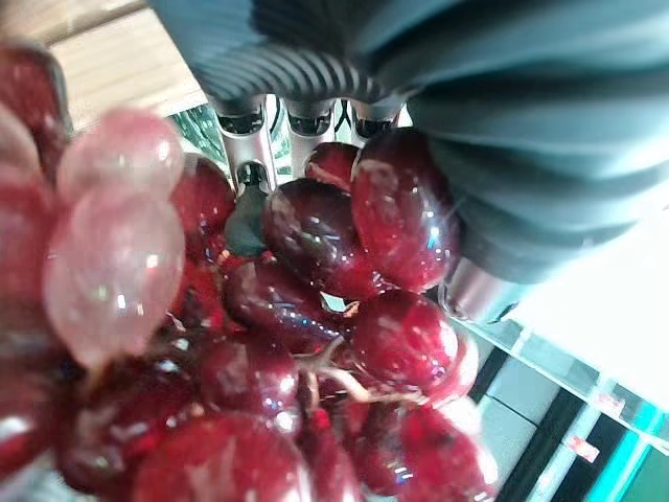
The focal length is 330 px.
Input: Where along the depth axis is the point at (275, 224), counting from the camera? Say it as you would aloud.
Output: Eighty-four millimetres
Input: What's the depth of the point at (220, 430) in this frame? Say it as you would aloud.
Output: Seventy millimetres
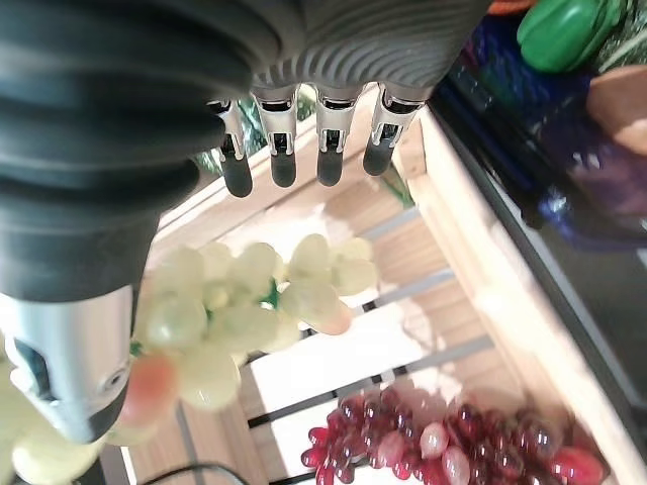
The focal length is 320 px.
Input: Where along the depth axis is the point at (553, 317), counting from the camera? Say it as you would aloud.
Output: One hundred eighty-six millimetres
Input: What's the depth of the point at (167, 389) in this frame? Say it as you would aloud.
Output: One hundred fourteen millimetres
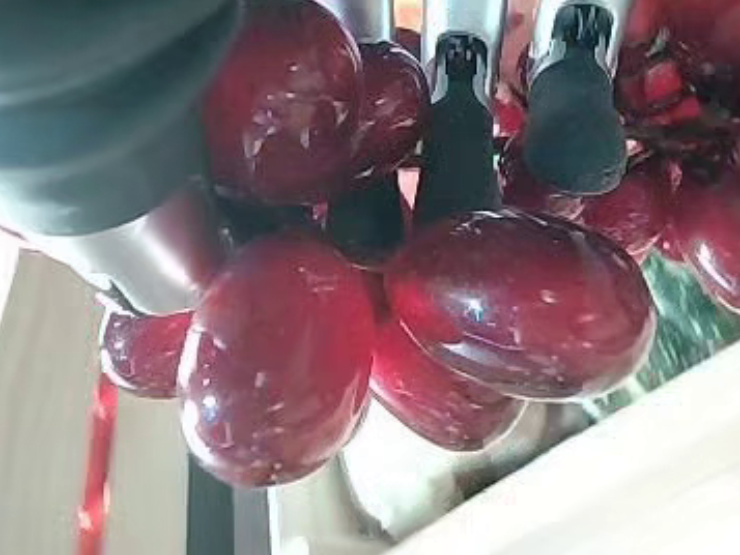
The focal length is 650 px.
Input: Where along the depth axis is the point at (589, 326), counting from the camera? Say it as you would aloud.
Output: Seventy-six millimetres
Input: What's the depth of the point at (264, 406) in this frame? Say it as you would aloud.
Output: Eighty-one millimetres
